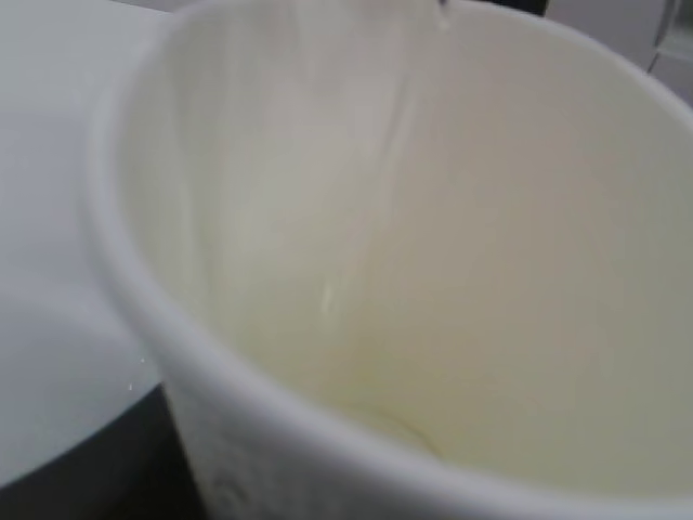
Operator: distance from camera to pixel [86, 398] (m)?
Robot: approx. 0.183m
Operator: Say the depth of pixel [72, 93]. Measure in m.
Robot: approx. 0.313m
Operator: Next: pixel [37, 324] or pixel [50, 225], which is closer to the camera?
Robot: pixel [37, 324]
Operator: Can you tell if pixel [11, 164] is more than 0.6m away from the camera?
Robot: nope
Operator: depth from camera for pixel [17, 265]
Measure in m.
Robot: approx. 0.219m
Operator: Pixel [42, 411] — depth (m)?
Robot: approx. 0.179m
